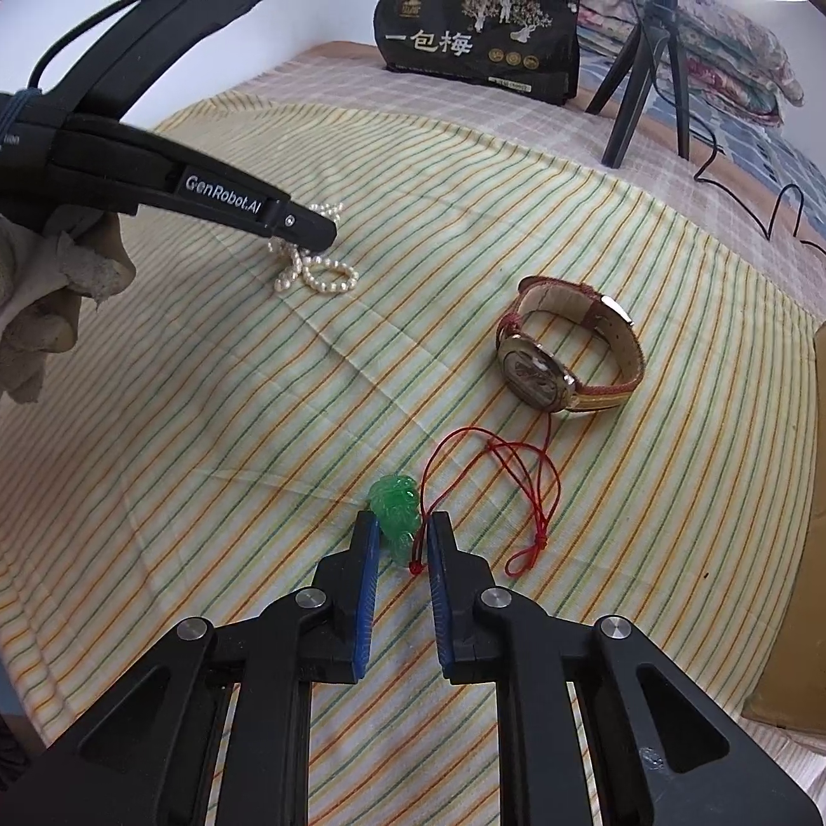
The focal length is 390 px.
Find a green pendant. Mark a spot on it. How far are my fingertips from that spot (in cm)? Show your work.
Where the fingertips would meet: at (405, 530), depth ≈ 12.9 cm
Green pendant: at (393, 512), depth ≈ 11.9 cm
Ahead = object depth − fingertip depth = 11.9 − 12.9 = -1.0 cm
Right of the fingertips ≈ -0.4 cm
Down from the fingertips ≈ -0.9 cm
Total distance = √(ahead² + right² + down²) = √((-1.0)² + (-0.4)² + (-0.9)²) = 1.4 cm
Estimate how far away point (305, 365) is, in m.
0.155
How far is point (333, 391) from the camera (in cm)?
14.9
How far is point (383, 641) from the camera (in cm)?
11.3
